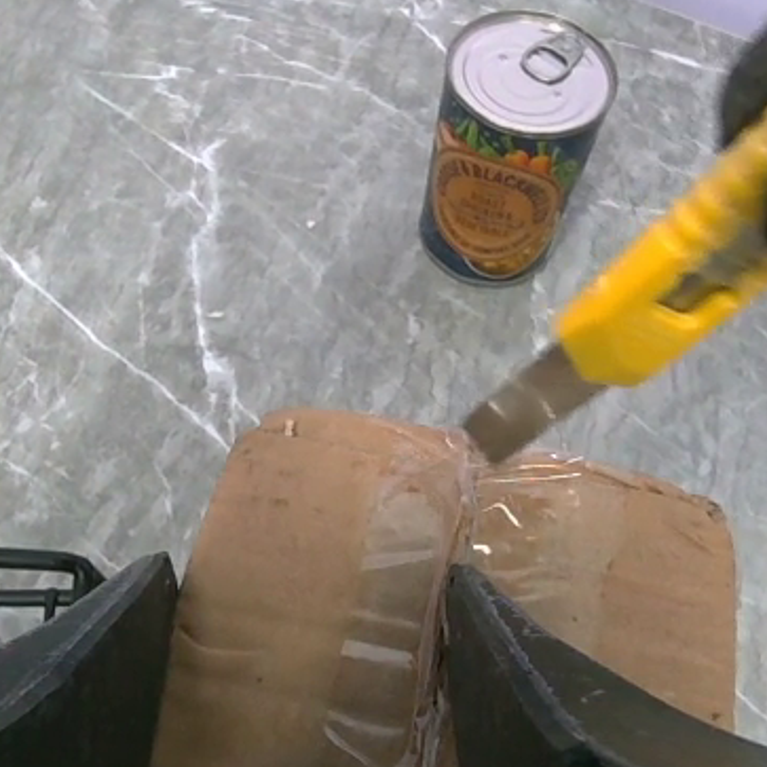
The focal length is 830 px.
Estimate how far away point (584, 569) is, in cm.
15.2
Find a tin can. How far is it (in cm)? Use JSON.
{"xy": [529, 87], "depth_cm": 35.5}
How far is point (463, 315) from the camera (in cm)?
43.3
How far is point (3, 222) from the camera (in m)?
0.45
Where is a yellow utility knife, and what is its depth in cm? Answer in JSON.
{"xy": [708, 256], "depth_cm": 11.0}
